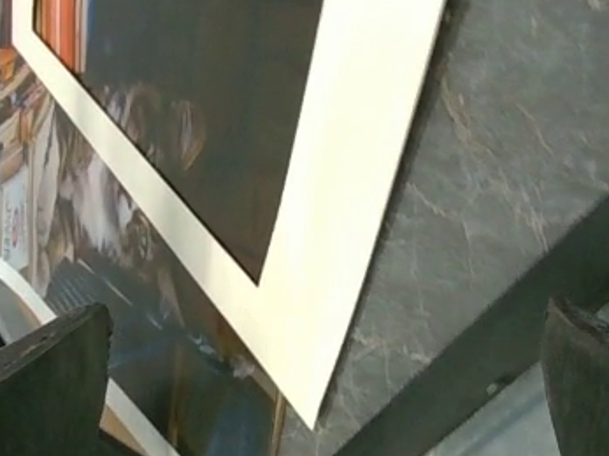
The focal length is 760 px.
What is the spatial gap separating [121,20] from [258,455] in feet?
0.727

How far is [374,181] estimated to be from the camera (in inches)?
8.84

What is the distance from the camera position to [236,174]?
0.956ft

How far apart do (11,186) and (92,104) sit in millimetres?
179

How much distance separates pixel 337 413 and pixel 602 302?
0.112m

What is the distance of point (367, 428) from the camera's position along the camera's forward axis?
0.216 meters

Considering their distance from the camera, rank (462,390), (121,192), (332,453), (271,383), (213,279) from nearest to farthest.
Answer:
1. (462,390)
2. (332,453)
3. (271,383)
4. (213,279)
5. (121,192)

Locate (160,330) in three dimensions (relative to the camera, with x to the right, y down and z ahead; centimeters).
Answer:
(-6.7, 4.8, 35.5)

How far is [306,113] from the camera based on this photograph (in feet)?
0.825

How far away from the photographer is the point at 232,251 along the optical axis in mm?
296

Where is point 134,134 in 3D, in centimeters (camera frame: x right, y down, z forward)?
(-8.2, -4.5, 37.1)

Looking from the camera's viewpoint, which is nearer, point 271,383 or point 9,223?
point 271,383

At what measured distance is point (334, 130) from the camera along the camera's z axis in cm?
23.9

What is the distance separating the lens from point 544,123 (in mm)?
176

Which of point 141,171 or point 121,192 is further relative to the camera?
point 121,192

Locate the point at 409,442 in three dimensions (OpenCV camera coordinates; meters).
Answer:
(0.028, 0.058, 0.202)

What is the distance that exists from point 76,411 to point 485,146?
11.7cm

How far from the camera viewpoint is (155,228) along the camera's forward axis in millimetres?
355

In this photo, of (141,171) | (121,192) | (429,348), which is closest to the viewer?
(429,348)

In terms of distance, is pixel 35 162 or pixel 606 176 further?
pixel 35 162

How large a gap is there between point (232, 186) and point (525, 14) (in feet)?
0.473

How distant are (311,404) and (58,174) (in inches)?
10.88

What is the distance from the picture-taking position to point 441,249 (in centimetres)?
20.6
